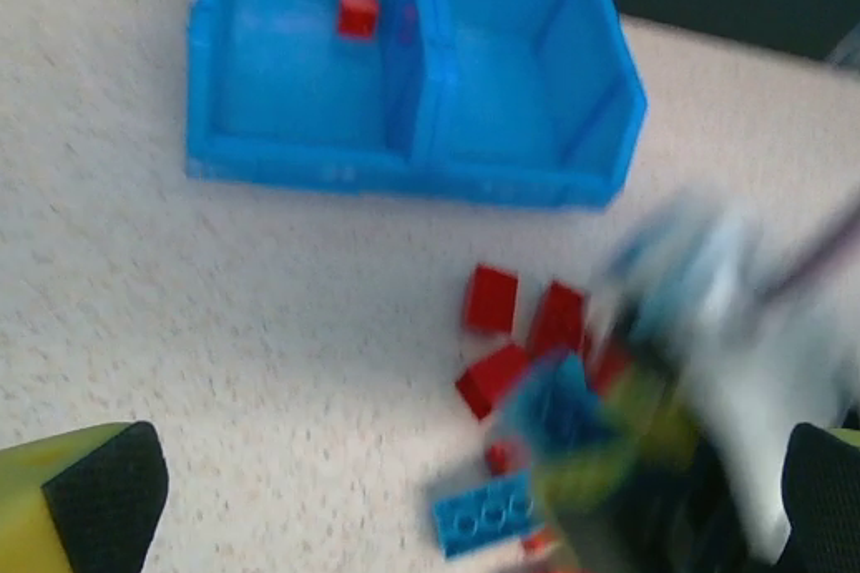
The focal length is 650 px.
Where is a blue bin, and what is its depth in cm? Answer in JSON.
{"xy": [492, 90], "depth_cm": 58.0}
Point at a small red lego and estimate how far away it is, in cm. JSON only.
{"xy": [485, 384], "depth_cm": 39.5}
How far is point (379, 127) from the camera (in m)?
0.517
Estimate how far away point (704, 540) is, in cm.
17.7
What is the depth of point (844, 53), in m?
0.769
